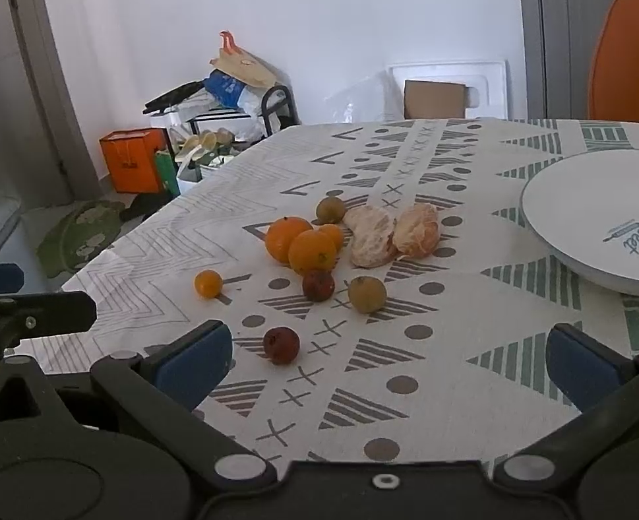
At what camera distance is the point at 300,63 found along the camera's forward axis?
1978 mm

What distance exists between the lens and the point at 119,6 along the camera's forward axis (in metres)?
2.216

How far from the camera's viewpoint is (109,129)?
269.3 centimetres

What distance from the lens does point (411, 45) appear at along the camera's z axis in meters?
1.728

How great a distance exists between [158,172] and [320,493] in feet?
8.491

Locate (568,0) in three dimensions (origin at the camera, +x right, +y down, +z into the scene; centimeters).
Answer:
(83.4, -88.1, 135.9)

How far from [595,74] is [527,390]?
63.0 cm

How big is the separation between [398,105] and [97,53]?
183.0 centimetres

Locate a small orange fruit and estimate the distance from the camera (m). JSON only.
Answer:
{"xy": [209, 284], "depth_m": 0.401}

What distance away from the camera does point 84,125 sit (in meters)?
2.590

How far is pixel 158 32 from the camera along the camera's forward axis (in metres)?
2.204

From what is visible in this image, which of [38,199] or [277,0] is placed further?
[38,199]

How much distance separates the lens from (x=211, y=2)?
1.993 m

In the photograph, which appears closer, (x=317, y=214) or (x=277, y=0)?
(x=317, y=214)

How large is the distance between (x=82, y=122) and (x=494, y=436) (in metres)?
2.902

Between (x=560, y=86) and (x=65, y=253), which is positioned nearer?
(x=560, y=86)

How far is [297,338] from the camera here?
0.324 metres

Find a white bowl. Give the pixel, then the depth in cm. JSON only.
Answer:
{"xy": [570, 181], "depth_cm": 38.5}

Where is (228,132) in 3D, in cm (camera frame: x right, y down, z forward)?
(-39.5, -53.0, 203.1)
